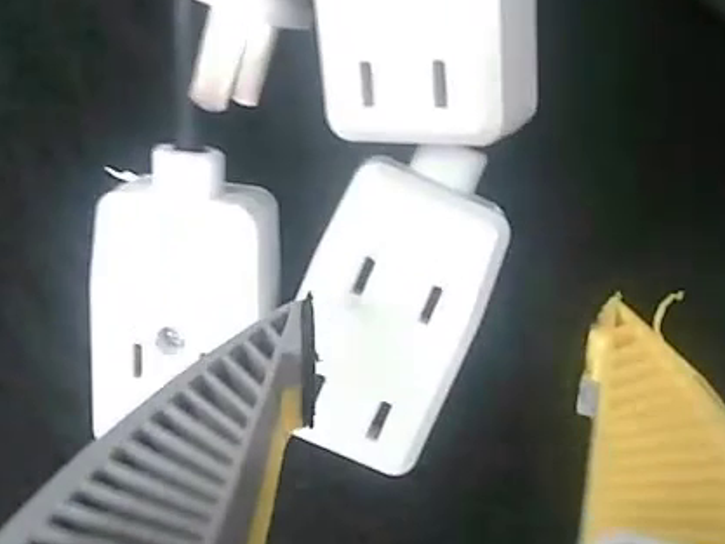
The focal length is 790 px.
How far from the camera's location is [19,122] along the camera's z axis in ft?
0.499

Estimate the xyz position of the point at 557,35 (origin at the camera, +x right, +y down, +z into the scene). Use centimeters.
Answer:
(3.1, -3.8, 12.4)

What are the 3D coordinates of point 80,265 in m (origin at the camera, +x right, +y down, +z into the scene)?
(-0.056, -0.002, 0.160)

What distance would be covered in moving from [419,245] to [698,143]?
0.166 feet

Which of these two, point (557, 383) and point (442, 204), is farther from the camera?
point (557, 383)

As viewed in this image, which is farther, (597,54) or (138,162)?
(138,162)

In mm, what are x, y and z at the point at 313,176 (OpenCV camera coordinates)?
(-9, -18, 144)

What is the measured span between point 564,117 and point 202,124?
2.47 inches

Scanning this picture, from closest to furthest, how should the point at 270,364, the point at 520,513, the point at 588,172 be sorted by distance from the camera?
the point at 270,364 → the point at 588,172 → the point at 520,513

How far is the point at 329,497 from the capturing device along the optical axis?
0.162 m

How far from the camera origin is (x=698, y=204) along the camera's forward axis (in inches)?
5.21

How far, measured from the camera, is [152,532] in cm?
8.5

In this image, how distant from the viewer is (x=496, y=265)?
0.404 ft

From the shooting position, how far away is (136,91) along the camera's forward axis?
14.6 cm

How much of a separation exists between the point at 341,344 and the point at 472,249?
27mm

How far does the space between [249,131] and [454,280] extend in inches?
1.94

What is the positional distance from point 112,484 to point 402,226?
5.5 centimetres

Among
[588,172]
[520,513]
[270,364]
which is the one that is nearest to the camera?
[270,364]

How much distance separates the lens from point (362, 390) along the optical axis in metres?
0.131

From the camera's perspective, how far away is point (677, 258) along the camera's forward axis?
0.135m

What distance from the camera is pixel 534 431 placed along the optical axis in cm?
14.9

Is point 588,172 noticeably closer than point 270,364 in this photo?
No
